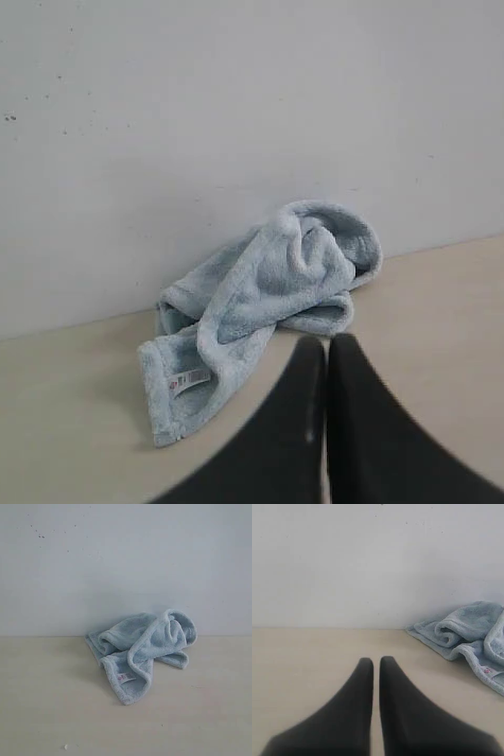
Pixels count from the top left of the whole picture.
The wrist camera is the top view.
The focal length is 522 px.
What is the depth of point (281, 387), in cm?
9.1
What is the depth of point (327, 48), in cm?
60.2
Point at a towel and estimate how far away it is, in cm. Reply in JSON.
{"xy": [262, 292], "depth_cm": 61.2}
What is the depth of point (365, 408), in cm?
8.4
